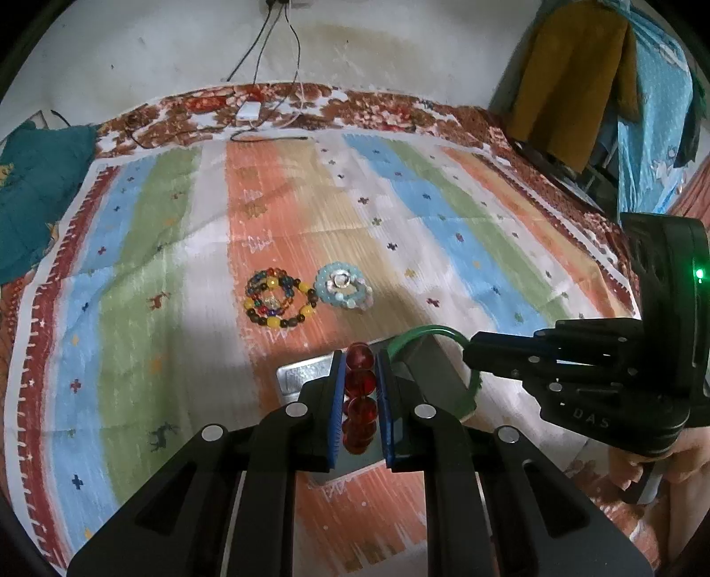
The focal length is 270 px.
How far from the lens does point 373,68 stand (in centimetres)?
80.5

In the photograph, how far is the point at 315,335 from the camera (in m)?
0.285

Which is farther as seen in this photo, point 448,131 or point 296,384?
point 448,131

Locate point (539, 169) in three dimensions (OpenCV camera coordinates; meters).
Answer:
(0.799, -0.551, 0.932)

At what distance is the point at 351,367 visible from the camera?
0.119m

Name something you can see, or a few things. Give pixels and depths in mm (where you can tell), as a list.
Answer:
- grey metal box (306, 377)
- pale blue bead bracelet (343, 290)
- red bead bracelet (358, 395)
- teal cushion (31, 195)
- multicoloured bead bracelet (278, 304)
- striped cloth (169, 249): 291 mm

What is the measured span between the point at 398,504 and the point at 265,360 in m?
0.185

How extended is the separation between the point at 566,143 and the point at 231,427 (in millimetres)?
1364

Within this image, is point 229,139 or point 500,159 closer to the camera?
point 229,139

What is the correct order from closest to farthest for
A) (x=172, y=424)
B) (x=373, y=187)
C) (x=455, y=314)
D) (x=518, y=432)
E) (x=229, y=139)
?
(x=518, y=432)
(x=172, y=424)
(x=455, y=314)
(x=373, y=187)
(x=229, y=139)

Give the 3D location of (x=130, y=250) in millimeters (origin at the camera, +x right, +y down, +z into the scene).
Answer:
(-340, -64, 294)

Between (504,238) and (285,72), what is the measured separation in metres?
0.909

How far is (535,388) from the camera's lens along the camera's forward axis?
10.9cm

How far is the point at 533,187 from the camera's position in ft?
2.701

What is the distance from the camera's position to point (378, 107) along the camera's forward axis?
0.825 m

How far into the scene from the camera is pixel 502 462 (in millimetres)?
54

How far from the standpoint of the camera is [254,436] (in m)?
0.066

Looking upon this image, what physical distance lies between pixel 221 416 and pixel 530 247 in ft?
2.083
